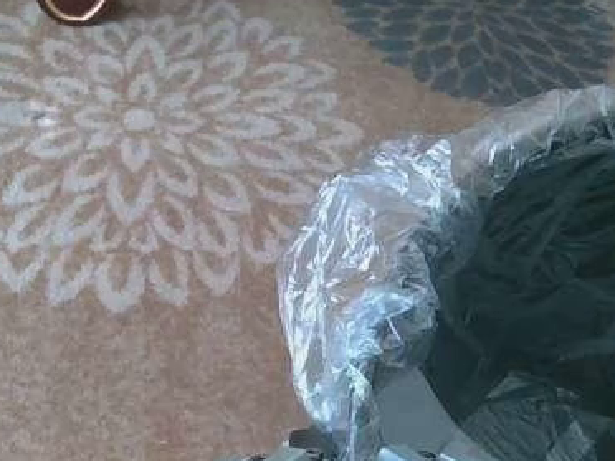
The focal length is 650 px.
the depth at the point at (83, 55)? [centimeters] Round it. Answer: Roughly 71 centimeters
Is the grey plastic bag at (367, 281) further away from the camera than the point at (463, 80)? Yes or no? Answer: No
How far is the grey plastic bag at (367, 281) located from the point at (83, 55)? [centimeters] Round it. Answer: Roughly 64 centimeters
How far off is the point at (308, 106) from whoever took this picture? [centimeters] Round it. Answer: Roughly 72 centimeters
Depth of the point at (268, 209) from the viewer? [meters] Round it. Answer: Roughly 0.63 meters
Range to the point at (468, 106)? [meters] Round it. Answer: Roughly 0.77 meters
